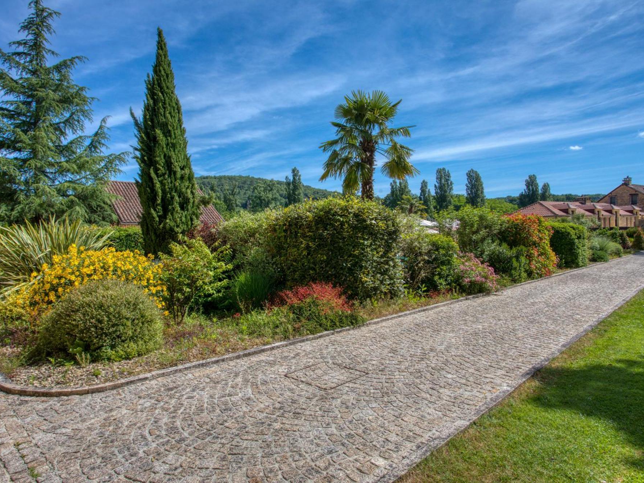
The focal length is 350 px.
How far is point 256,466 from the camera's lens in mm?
2682

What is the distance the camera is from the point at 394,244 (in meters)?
8.43

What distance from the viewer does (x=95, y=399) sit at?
3.90 metres

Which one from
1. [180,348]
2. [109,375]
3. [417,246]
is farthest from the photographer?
[417,246]

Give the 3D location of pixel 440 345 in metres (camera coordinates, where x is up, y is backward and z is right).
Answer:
(-1.66, -5.62, 1.90)

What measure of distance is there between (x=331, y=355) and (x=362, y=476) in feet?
8.70

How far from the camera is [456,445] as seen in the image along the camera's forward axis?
9.63ft

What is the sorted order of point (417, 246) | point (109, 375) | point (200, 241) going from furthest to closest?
point (417, 246) → point (200, 241) → point (109, 375)

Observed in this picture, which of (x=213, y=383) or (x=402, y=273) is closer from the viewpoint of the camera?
(x=213, y=383)

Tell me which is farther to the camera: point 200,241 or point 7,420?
point 200,241

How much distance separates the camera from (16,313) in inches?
244

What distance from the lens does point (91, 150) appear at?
17.6m

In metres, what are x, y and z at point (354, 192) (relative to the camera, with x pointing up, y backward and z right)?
(1.82, -13.05, 1.20)

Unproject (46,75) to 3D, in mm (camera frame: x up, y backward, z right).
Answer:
(7901, -16953, -13055)

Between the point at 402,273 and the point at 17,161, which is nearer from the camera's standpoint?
the point at 402,273

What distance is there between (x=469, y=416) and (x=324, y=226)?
527cm

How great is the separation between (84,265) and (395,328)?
563 cm

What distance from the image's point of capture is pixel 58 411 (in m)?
3.63

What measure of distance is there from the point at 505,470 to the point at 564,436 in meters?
0.84

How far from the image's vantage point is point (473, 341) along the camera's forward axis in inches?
231

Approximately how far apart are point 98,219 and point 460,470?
19.8 metres

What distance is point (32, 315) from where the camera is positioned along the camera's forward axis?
5775mm

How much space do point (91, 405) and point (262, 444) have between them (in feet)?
6.80
